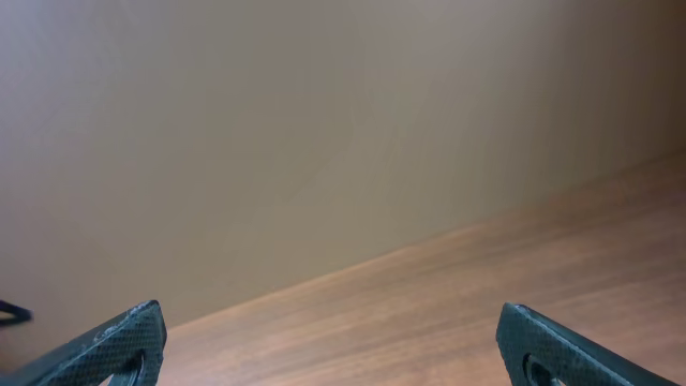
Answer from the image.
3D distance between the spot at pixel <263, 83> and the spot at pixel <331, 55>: 12.1 centimeters.
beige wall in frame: Yes.
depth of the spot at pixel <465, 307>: 46.2 centimeters.
